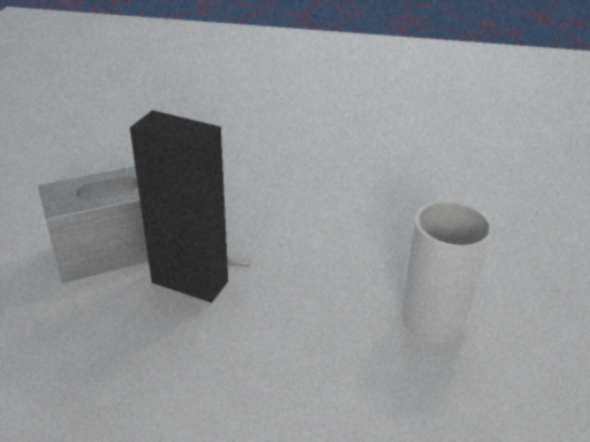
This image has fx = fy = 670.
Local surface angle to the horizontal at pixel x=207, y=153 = 90°
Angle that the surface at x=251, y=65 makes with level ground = 0°
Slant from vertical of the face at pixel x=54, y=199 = 90°
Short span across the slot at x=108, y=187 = 1.7cm
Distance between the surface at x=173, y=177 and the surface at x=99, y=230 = 7.3cm
